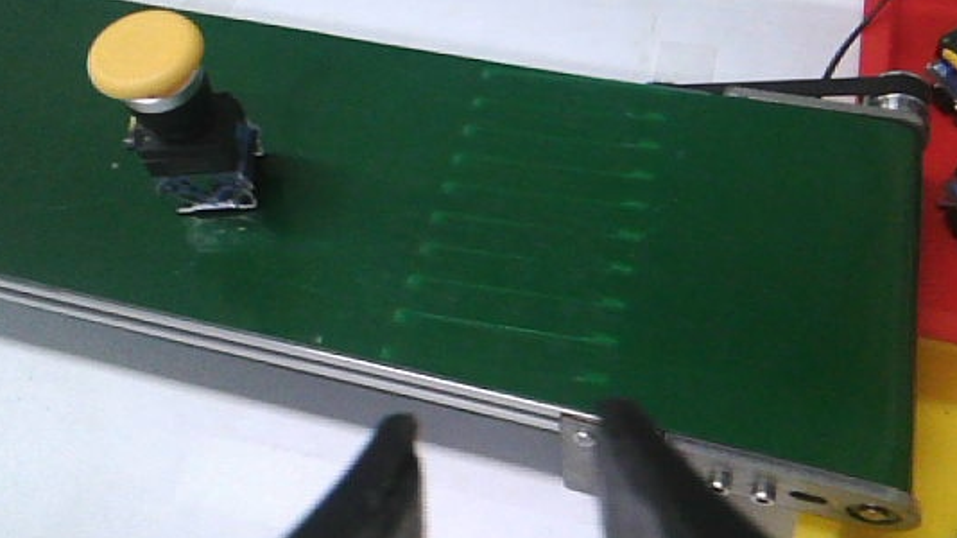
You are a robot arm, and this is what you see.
The breadth of the yellow button at [144, 58] is about 3.5 centimeters.
The yellow button at [144, 58] lies at roughly 28.3 centimeters from the camera.
